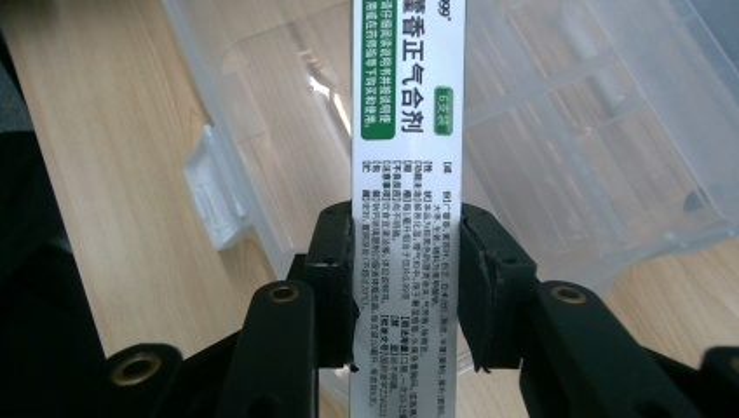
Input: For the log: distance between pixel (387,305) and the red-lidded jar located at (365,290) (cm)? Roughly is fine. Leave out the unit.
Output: Not in the image
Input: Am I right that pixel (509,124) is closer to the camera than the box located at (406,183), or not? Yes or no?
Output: No
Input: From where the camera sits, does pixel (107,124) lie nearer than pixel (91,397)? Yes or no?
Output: No
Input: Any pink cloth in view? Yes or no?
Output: No
